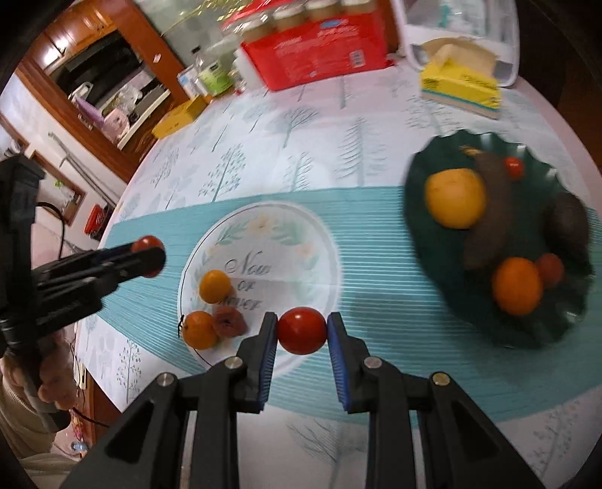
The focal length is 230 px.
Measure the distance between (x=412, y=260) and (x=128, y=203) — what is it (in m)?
0.625

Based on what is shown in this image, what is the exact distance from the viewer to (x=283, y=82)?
0.390 metres

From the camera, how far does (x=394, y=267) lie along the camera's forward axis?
189 millimetres

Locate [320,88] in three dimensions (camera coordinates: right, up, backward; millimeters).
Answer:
(37, 340, -366)

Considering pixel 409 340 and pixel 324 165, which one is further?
pixel 324 165

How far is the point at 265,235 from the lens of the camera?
25.1cm

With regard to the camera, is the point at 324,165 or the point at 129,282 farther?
the point at 129,282

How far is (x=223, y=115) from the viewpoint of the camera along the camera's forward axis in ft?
1.498

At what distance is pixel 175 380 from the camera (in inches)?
2.57

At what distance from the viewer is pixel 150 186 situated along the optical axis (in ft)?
1.432

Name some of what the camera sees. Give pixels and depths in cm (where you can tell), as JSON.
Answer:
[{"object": "red carton", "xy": [316, 53]}, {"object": "dark green dish", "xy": [444, 263], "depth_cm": 15.9}, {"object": "smaller tomato", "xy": [302, 330], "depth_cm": 11.3}, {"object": "yellow-orange fruit", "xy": [215, 286], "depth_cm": 22.2}, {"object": "yellow tissue box", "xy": [461, 90]}, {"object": "wrinkly reddish-brown fruit", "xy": [230, 321], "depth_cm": 19.6}]

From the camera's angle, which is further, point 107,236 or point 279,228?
point 107,236

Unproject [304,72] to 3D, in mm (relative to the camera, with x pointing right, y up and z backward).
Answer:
(4, 391, -364)

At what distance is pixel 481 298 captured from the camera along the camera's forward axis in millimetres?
141

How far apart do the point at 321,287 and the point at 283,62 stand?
44.9 centimetres

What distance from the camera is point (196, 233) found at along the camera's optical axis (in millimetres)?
296

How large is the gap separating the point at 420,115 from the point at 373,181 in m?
0.158

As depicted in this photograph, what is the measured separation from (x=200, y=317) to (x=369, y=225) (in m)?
0.186
